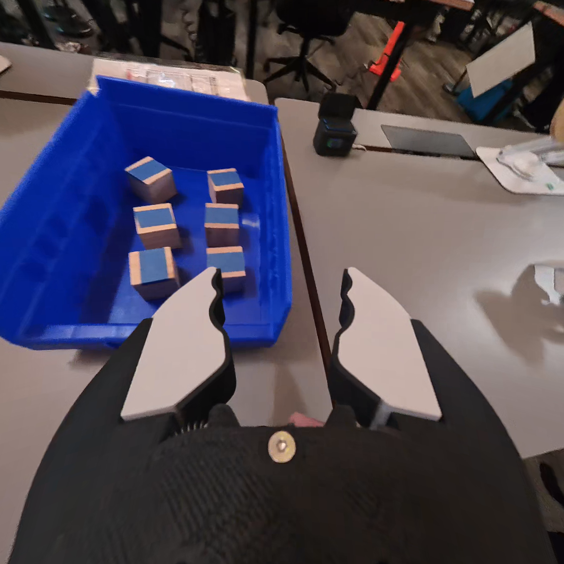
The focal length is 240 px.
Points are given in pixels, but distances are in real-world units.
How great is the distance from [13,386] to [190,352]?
0.251 m

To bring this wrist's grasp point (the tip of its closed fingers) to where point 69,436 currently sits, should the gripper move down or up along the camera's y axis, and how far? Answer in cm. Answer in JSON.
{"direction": "down", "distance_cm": 4.3}

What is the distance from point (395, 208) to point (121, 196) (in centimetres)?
45.2

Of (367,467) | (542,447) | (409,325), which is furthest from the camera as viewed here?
(542,447)

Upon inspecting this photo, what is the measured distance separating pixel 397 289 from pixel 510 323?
0.194 m

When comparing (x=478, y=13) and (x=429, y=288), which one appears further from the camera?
(x=478, y=13)

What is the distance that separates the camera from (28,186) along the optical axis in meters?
0.187

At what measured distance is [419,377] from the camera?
0.069 metres

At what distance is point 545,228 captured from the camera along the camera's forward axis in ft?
1.698

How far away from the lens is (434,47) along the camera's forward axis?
3356 millimetres

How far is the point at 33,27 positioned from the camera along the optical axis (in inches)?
52.42

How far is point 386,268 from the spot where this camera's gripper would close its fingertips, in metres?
0.283

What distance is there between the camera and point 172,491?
4.4cm

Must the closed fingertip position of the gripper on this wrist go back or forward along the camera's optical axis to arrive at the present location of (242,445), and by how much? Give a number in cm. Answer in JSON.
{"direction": "back", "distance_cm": 9.5}

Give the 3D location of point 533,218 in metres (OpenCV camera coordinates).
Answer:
(0.557, -0.140, 0.525)

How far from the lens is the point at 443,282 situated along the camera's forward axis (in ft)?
1.262

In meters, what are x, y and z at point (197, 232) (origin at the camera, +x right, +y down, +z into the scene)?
(-0.111, -0.065, 0.312)

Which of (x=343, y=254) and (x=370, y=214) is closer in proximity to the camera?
(x=343, y=254)

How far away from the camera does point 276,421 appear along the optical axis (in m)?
0.229

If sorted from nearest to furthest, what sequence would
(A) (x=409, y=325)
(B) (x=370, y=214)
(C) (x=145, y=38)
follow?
(A) (x=409, y=325)
(B) (x=370, y=214)
(C) (x=145, y=38)

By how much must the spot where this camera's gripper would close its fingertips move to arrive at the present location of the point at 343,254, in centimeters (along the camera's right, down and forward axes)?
(9.6, -3.6, 22.6)

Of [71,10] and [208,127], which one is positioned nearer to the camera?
[208,127]

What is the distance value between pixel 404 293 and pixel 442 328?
0.230 feet

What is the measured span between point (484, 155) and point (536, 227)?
239 millimetres

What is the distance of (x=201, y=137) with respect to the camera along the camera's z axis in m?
0.330

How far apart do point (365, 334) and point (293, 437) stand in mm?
44

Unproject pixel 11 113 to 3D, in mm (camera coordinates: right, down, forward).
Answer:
(-407, -254, 356)
